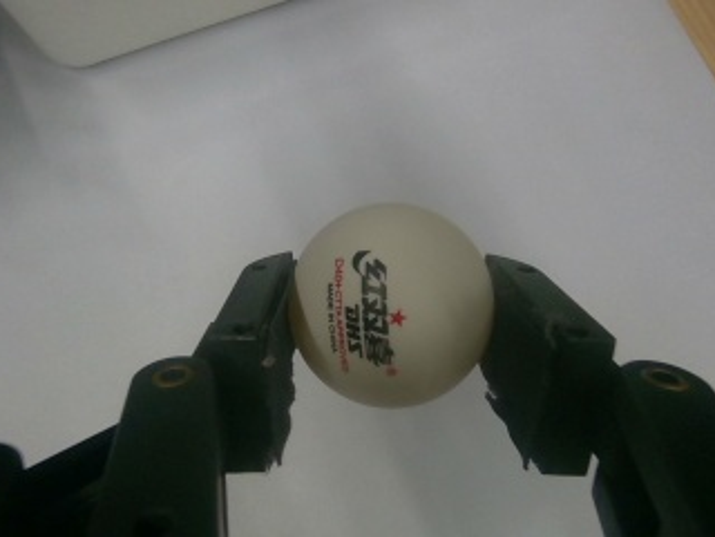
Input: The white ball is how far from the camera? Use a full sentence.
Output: Looking through the camera, the white ball is about 82 mm away.
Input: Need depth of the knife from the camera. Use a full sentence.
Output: I can't find the knife in this picture.
